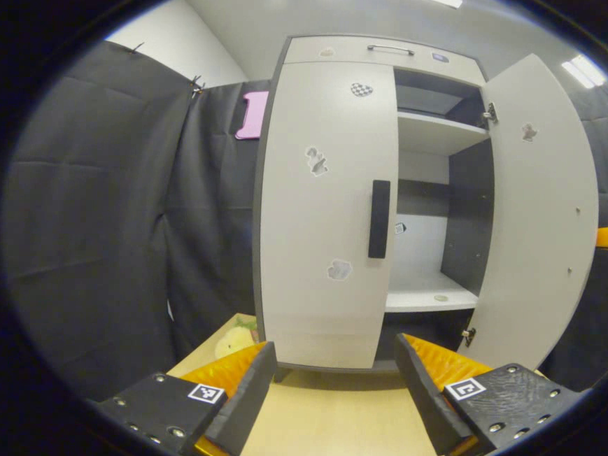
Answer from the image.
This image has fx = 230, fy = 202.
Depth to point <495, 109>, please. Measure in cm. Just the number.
29.1
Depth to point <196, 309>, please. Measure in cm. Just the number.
91.6
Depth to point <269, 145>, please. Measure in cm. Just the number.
41.6
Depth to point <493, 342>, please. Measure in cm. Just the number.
27.9
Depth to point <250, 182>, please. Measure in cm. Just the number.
90.8
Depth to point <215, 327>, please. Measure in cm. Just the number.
92.3
